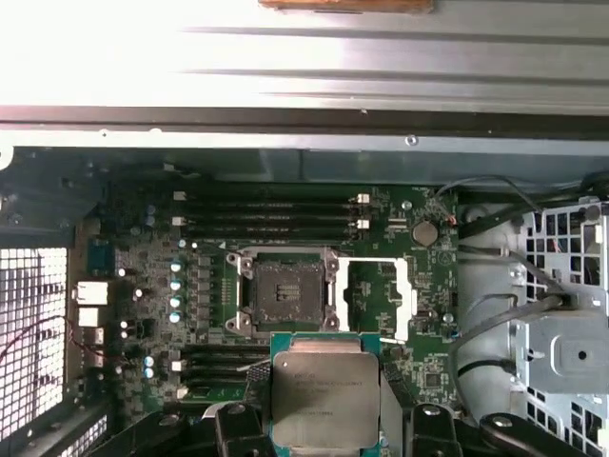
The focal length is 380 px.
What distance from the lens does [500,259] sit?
13.13 inches

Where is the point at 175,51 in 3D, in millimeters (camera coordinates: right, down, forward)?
(-116, -165, 342)

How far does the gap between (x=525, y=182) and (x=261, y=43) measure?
25.8 cm

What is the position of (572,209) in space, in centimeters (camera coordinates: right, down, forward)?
(19.5, -1.6, 27.1)

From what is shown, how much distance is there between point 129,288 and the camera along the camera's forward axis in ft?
1.022

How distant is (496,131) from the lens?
0.557 ft

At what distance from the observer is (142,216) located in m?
0.315

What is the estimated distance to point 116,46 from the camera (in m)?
0.341

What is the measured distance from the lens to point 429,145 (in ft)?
0.557

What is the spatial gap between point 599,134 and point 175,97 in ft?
1.027

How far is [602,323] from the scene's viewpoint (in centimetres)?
23.6

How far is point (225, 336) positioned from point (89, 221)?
14.0 cm

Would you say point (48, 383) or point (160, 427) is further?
point (48, 383)

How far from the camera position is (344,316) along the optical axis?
0.304 metres

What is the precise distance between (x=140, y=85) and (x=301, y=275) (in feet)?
0.740

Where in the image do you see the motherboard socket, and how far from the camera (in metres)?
(283,294), 0.313 metres

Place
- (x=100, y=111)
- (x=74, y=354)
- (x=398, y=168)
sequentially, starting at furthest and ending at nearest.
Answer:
(x=74, y=354), (x=398, y=168), (x=100, y=111)

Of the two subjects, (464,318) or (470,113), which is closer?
(470,113)
